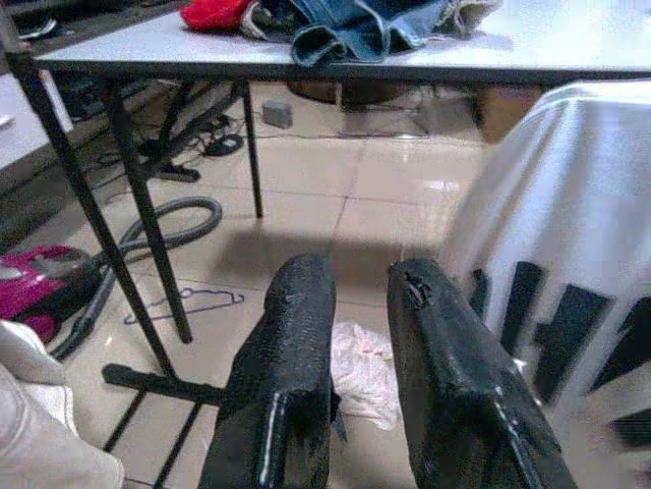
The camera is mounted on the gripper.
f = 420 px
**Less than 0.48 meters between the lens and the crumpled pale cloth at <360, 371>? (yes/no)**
No.

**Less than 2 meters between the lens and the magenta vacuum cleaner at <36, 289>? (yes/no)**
Yes.

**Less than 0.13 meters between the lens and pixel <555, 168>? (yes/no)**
No.

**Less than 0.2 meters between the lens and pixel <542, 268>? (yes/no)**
No.

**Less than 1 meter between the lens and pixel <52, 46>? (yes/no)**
Yes.

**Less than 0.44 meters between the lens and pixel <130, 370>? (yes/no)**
No.

